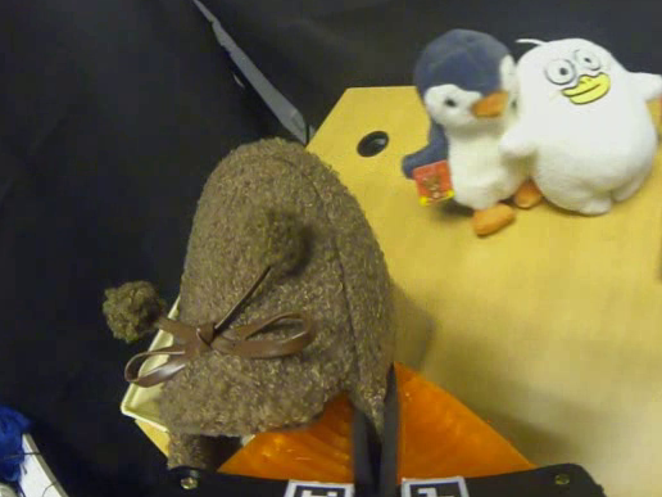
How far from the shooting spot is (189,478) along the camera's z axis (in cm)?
7.7

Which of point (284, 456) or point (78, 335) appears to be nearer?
point (284, 456)

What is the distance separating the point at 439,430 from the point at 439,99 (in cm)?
31.5

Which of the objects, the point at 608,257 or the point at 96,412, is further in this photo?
the point at 96,412

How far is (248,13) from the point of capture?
759 millimetres

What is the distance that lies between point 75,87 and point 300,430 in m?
0.934

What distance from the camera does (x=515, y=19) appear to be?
1.639ft

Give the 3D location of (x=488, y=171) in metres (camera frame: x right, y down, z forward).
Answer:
(0.155, -0.085, 0.388)

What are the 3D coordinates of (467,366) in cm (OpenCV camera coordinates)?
(13.4, 14.1, 39.7)

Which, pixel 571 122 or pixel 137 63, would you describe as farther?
pixel 137 63

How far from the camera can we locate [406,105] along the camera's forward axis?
25.66 inches

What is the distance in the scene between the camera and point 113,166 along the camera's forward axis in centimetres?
86.5

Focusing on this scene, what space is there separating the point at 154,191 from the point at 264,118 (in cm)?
36.8

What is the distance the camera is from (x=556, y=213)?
42.1 centimetres

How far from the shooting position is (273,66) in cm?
89.5

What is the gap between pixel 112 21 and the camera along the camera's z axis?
0.698 m

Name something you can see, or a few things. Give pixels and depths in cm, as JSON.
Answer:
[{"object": "orange box", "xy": [441, 443], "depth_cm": 9.7}, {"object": "worktop", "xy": [634, 366], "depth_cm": 30.1}, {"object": "fuzzy brown shoe", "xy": [281, 289], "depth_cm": 14.2}]

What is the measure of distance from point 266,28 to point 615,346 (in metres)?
0.897
